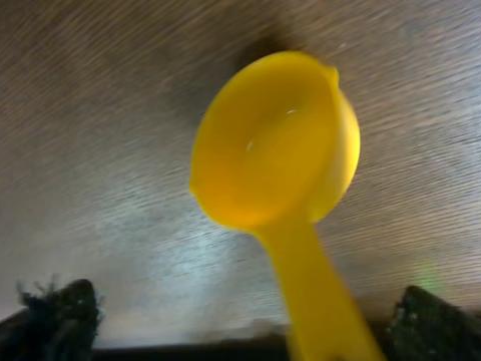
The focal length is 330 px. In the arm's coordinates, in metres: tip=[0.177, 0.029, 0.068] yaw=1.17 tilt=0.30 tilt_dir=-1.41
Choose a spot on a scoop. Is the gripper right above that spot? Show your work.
Scoop: pixel (288, 88)
Where the gripper would land: (293, 163)
Offset right in the image ~ -0.003 m
Offset up in the image ~ 0.042 m
Image right, in the arm's axes = (cos(yaw), sin(yaw)) = (cos(1.17), sin(1.17)) = (0.390, 0.921)
Image up, in the arm's axes = (-sin(yaw), cos(yaw)) = (-0.921, 0.390)
Move = offset right * image right + offset up * image up = -0.003 * (0.390, 0.921) + 0.042 * (-0.921, 0.390) = (-0.040, 0.014) m
New position = tip + move = (0.177, 0.029) + (-0.040, 0.014) = (0.137, 0.043) m
Distance to move = sqrt((-0.040)**2 + 0.014**2) = 0.042 m
Lined up (within 0.02 m)? 0.042 >= 0.02, so no
